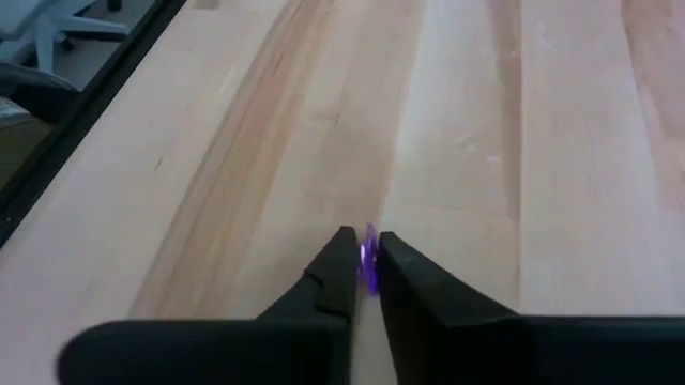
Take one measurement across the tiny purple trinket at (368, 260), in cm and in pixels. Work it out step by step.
Physical span: about 2.1 cm
Endpoints: (368, 224), (368, 290)
Span in pixels = 290 - 224 = 66 px
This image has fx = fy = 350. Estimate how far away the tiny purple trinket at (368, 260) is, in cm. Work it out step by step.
Depth = focal length * physical span / span in pixels = 350 * 2.1 / 66 = 11.1 cm
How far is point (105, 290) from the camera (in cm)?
11.6
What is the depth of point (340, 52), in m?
0.161
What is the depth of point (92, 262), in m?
0.122
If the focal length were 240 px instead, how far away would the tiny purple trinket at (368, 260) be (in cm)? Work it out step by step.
Depth = focal length * physical span / span in pixels = 240 * 2.1 / 66 = 7.6 cm
